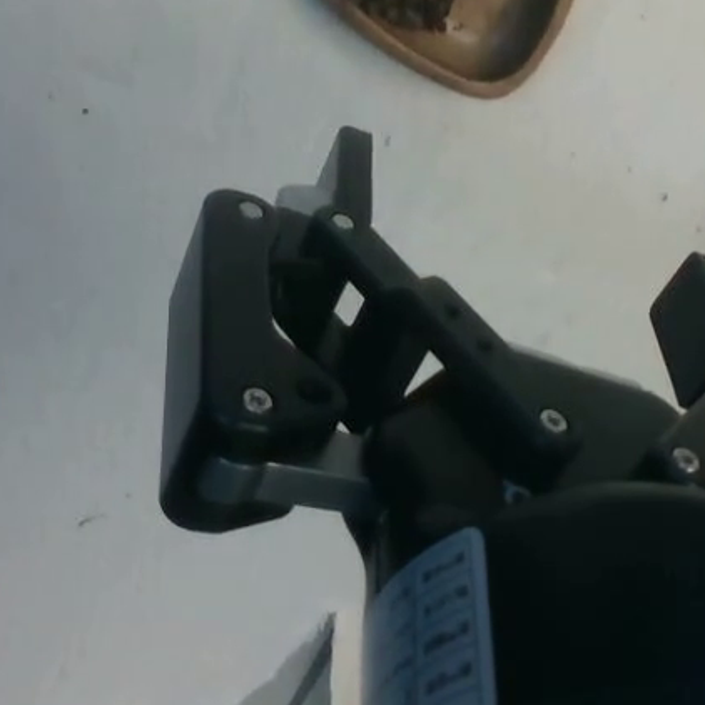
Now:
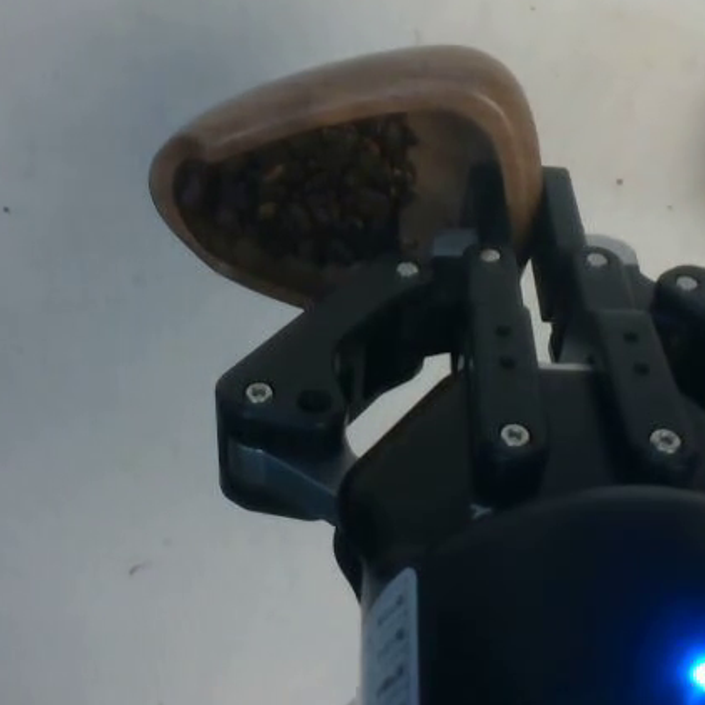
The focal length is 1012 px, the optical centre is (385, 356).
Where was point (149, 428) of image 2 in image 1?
[149, 374]
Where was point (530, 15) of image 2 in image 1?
[637, 27]
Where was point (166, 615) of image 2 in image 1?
[99, 577]
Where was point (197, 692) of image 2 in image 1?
[104, 664]
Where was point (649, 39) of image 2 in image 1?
out of view
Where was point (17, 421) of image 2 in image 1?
[9, 349]
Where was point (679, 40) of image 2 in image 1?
out of view
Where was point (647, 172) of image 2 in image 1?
[688, 192]
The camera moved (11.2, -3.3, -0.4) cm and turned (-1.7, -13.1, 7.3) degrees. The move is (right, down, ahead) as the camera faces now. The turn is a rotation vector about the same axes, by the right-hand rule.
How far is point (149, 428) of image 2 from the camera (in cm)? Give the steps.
Same point in image 1: (149, 374)
Lens distortion: small
Corrected for the turn = (149, 374) rotated by (1.7, 13.1, -7.3) degrees = (386, 358)
Disparity in x = 386 - 149 = 237 px
Pixels from centre = 386 - 385 = 1 px
Depth = (focal length · move right - pixels from centre · move ahead) / disparity = (1012 · 11.2 - 1 · (-0.4)) / 237 = (11334.4 - (-0.4)) / 237 = 11334.8 / 237 = 47.8 cm
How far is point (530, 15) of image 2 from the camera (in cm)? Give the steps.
Same point in image 1: (637, 27)
Lens distortion: small
Corrected for the turn = (637, 27) rotated by (1.7, 13.1, -7.3) degrees = (854, -84)
Disparity in x = 854 - 530 = 324 px
Pixels from centre = 854 - 385 = 469 px
Depth = (focal length · move right - pixels from centre · move ahead) / disparity = (1012 · 11.2 - 469 · (-0.4)) / 324 = (11334.4 - (-187.6)) / 324 = 11522 / 324 = 35.6 cm
